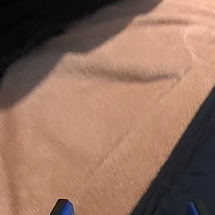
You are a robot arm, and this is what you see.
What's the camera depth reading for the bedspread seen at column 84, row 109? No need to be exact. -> 16 cm
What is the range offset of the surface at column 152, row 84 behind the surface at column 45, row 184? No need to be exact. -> 5 cm
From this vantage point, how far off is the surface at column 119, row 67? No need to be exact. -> 18 cm
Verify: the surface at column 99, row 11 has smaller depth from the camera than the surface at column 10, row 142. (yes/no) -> no
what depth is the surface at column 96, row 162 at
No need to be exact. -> 15 cm
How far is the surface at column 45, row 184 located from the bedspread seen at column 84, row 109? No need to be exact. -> 5 cm
